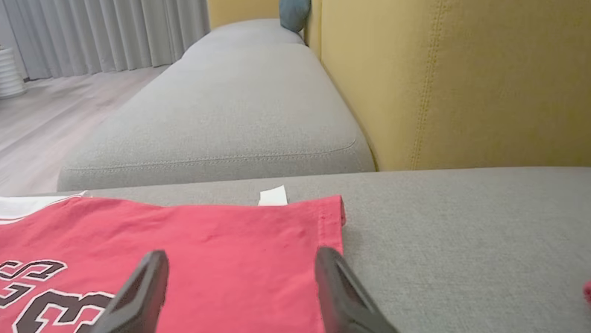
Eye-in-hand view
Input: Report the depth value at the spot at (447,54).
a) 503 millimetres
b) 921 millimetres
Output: a
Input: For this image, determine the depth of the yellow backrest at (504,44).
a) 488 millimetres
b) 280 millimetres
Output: a
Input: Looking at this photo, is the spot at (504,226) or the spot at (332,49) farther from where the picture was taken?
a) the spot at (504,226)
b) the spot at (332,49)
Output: b
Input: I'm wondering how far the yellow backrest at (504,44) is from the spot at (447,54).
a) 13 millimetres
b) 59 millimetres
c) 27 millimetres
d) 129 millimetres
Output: b
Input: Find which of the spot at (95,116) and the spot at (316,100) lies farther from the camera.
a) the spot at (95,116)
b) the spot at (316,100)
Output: a
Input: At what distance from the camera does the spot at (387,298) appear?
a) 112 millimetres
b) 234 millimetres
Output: b
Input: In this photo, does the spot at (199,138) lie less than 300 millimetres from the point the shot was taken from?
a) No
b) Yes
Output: a
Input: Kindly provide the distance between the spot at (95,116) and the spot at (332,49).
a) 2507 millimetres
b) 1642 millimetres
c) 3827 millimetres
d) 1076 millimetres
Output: b
